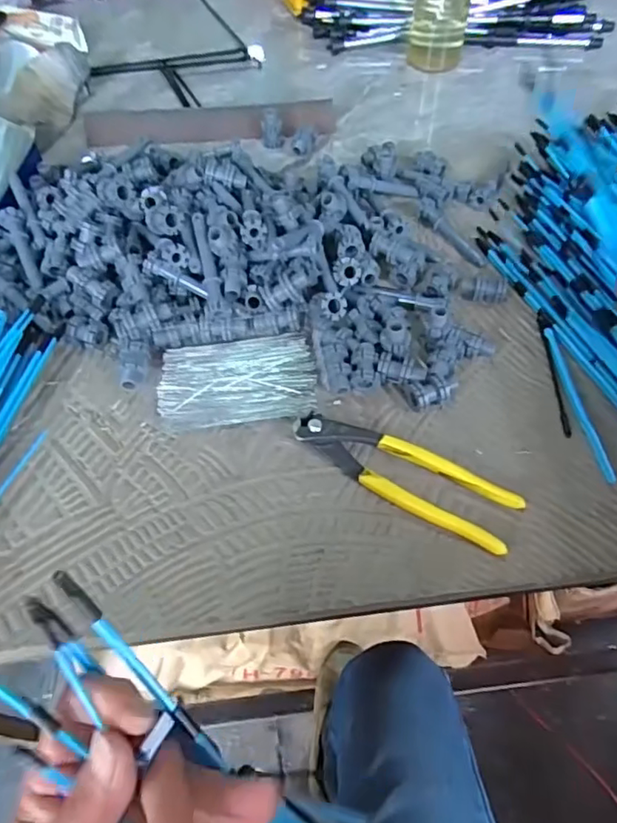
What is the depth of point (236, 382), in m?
0.459
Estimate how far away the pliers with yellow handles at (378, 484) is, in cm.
41.1
